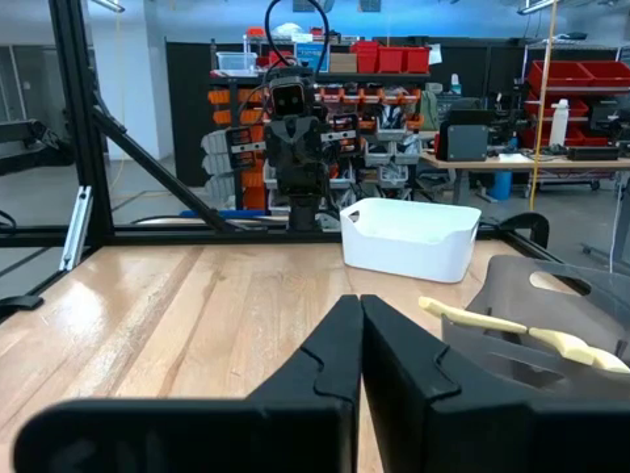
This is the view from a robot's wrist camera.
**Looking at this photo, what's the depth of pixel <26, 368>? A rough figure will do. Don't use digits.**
Four hundred eight millimetres.

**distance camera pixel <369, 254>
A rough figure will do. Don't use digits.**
Six hundred twenty-eight millimetres.

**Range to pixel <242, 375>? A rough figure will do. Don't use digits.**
Three hundred ninety-eight millimetres.

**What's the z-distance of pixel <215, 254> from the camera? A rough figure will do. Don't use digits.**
Seven hundred eleven millimetres.

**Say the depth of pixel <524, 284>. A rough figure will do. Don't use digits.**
Four hundred sixty-two millimetres.

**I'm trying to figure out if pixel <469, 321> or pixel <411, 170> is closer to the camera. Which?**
Pixel <469, 321>.

